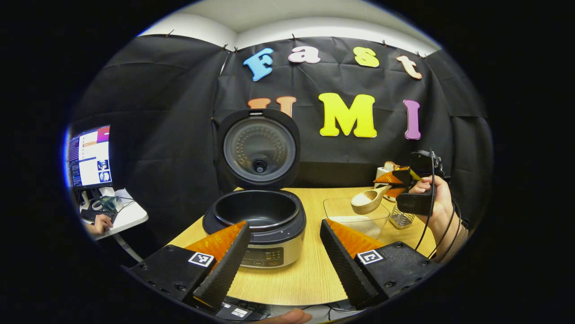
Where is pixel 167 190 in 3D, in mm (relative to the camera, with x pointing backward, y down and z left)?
(-640, 181, 720)

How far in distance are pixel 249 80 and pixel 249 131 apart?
81.9cm

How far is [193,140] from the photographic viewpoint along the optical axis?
774 mm

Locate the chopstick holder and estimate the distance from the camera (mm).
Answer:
(401, 218), 315 mm

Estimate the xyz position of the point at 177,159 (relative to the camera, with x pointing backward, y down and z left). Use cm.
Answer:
(-69.0, -3.3, 66.2)

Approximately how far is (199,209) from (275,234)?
87.0 centimetres

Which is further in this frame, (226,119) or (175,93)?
(175,93)

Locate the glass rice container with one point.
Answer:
(357, 218)

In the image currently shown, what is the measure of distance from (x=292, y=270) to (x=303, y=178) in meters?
0.636

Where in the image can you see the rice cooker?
(255, 225)

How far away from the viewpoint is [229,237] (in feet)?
0.337

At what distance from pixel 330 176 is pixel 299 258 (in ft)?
1.975

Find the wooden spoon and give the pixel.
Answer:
[368,200]

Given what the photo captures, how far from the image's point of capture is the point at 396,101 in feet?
1.921

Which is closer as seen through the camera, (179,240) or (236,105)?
(179,240)

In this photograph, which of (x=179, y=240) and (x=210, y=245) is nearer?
(x=210, y=245)

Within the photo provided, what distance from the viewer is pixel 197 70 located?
0.655 metres

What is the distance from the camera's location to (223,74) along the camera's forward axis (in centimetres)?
85.3

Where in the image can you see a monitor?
(88, 156)

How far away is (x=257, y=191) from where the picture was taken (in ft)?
1.235

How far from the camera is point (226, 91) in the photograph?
0.857 meters

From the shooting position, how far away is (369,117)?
669 mm
